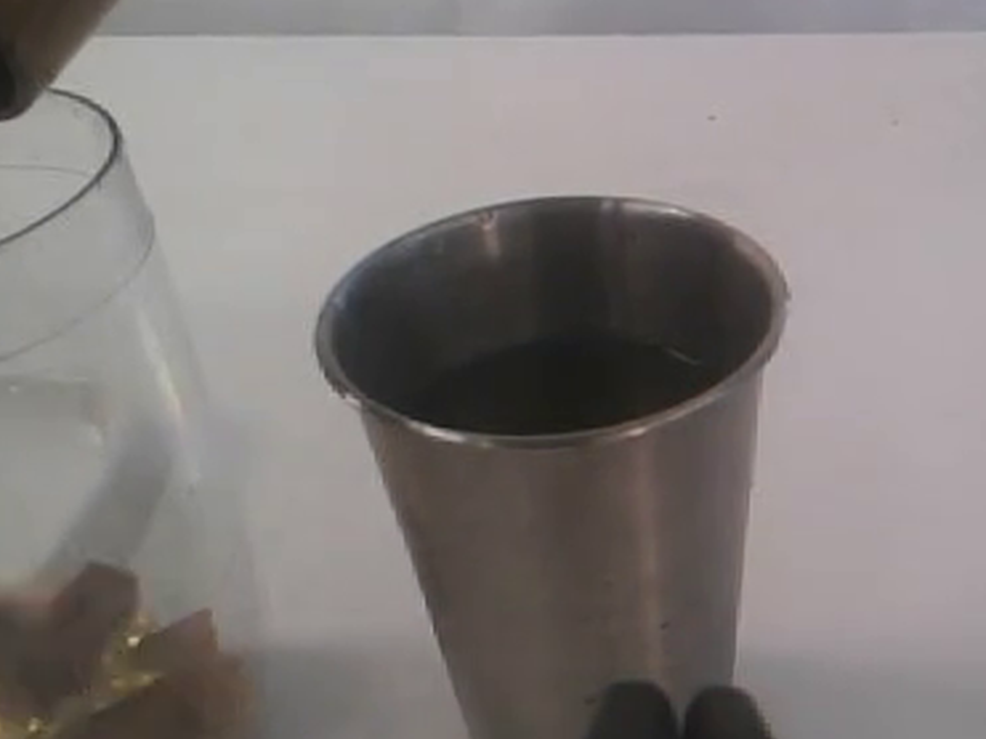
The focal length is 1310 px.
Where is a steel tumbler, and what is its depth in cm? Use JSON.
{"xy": [562, 487], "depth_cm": 22.1}
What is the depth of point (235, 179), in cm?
58.7
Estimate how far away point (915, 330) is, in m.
0.462
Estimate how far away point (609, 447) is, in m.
0.217
